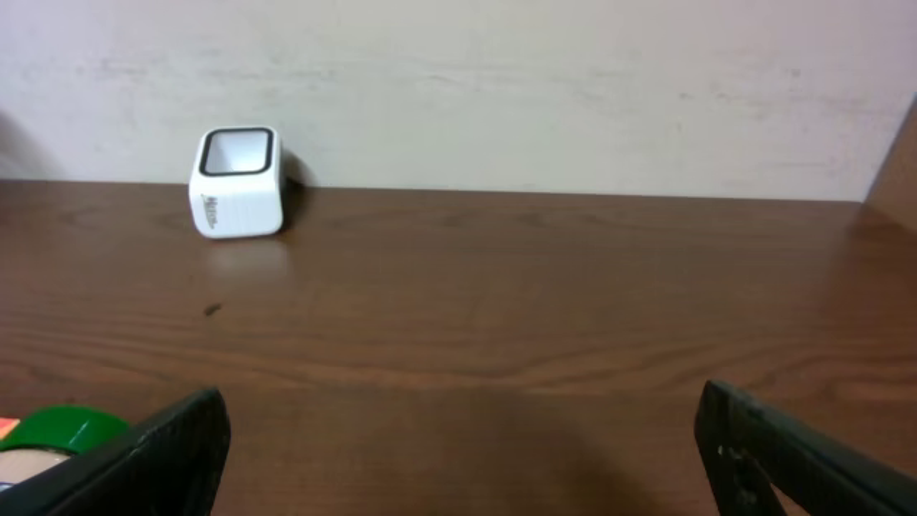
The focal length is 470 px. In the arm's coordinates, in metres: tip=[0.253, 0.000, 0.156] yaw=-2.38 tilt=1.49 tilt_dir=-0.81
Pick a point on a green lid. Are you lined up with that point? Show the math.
Green lid: at (65, 429)
Going straight down, the gripper lands: below the picture
Gap right in the picture: about -0.177 m
Gap up in the picture: about 0.077 m
Picture right, in the arm's axes = (cos(yaw), sin(yaw)) = (cos(-2.38), sin(-2.38)) = (-0.724, -0.690)
Picture up, in the arm's axes = (-sin(yaw), cos(yaw)) = (0.690, -0.724)
Move = gap right * picture right + gap up * picture up = -0.177 * (-0.724, -0.690) + 0.077 * (0.690, -0.724) = (0.181, 0.066) m
Target = tip + move = (0.253, 0.000) + (0.181, 0.066) = (0.434, 0.066) m
Length of the move = sqrt(0.181^2 + 0.066^2) = 0.193 m
Lined up (within 0.02 m)? 0.193 >= 0.02, so no
